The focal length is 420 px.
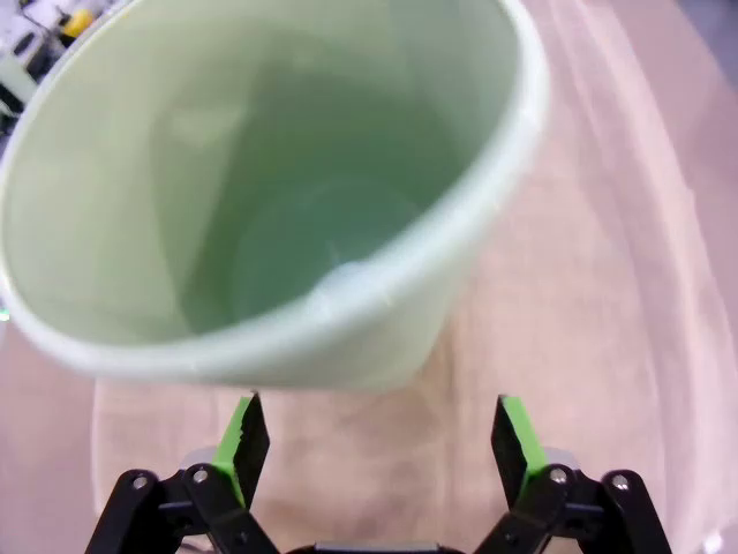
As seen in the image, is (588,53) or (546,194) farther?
(588,53)

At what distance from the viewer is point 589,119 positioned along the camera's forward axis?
215 mm

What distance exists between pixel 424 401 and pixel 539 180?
129 millimetres

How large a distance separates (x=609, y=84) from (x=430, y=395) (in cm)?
23.7

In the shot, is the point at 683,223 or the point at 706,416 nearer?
the point at 706,416

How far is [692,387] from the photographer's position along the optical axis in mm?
165

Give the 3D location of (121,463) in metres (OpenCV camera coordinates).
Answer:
(-0.130, 0.091, 0.175)

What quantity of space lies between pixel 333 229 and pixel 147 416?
13.8 cm

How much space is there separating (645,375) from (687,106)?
209mm

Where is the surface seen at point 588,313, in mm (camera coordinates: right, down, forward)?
(101, 12, 180)

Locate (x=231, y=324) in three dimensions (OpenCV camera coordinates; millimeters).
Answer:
(-71, 19, 198)

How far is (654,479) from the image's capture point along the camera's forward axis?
0.148 metres

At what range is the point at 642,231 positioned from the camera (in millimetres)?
190

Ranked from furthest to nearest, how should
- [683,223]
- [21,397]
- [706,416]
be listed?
[21,397]
[683,223]
[706,416]

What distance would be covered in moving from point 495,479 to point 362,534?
64 mm

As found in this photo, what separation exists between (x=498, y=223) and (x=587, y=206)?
5.1cm

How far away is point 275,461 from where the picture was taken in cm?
18.1

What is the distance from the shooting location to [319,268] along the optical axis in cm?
20.1

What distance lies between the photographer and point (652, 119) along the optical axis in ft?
0.725

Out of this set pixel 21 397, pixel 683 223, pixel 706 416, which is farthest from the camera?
pixel 21 397

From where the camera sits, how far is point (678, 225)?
194 mm

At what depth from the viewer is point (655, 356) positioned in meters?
0.166

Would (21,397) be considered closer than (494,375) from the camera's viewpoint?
No
